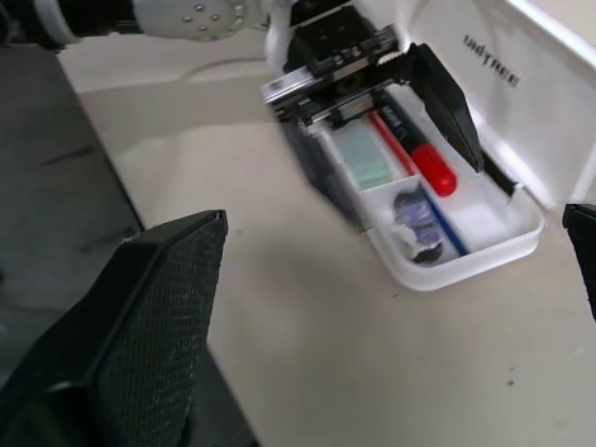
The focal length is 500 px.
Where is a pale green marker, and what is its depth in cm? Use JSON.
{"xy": [367, 153], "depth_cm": 28.6}
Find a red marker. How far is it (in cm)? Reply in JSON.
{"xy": [430, 170], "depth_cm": 27.0}
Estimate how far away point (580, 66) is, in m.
0.21
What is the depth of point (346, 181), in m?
0.27
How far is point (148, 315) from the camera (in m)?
0.07
